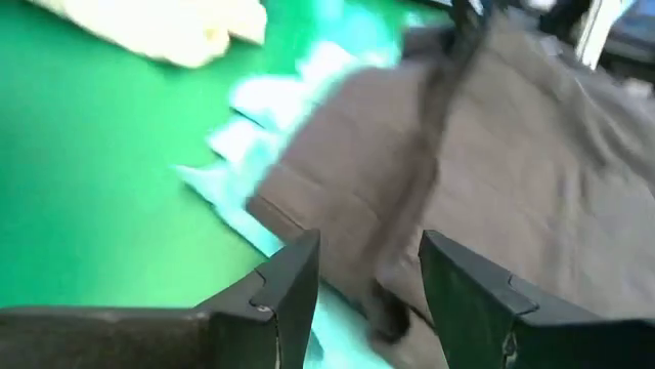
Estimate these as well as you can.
Can you tell how far the surface at (337, 16) is from the camera? In cm, please. Number only. 37.1
closer to camera: the surface at (71, 172) or the surface at (18, 262)? surface at (18, 262)
With the surface at (337, 311) as zero, what's the depth of the surface at (122, 125)? In cm, please. Number only. 4.0
Length of the straight line joining the surface at (337, 16) and the surface at (244, 199)? In cm, please. Number only. 25.8
What's the camera's distance to the surface at (37, 226)? In cm, please. Number only. 18.3
What depth would a depth sensor at the camera report for the surface at (244, 199)? In cm, please. Number only. 22.1
Q: distance between the surface at (122, 125) and the surface at (337, 311)? In cm, please. Number only. 19.5
How far is the surface at (18, 262) to the surface at (37, 226)? In cm, please. Number only. 2.2
